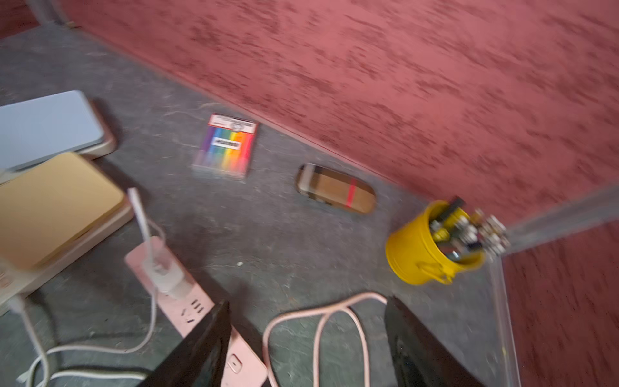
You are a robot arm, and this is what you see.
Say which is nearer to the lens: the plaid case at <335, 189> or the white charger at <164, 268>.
white charger
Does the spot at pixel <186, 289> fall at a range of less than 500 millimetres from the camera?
Yes
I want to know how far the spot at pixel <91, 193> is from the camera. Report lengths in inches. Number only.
12.2
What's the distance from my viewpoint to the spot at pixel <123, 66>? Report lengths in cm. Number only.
49.6
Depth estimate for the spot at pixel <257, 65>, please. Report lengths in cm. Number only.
43.5
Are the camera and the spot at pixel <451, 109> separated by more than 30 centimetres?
Yes
